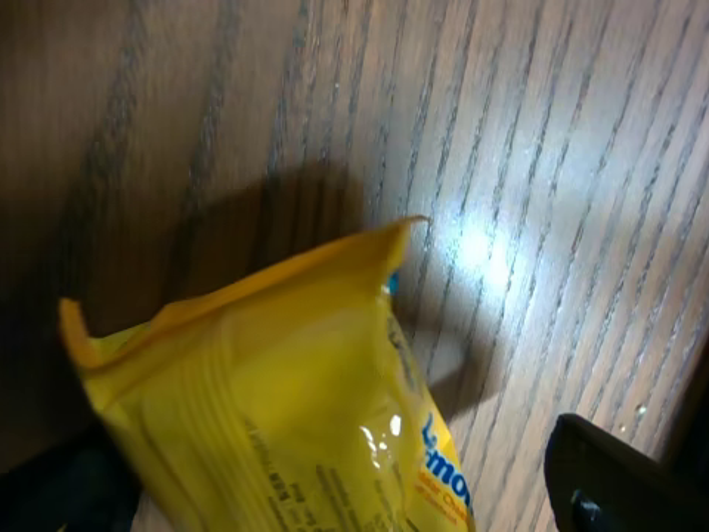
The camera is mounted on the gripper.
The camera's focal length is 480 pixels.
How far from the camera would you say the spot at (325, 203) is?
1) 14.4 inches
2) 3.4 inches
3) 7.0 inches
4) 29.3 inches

2

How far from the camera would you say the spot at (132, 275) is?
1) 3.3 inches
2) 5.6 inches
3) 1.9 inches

1

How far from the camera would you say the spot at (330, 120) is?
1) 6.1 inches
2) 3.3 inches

2

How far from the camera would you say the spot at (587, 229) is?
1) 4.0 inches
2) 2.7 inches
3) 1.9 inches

1

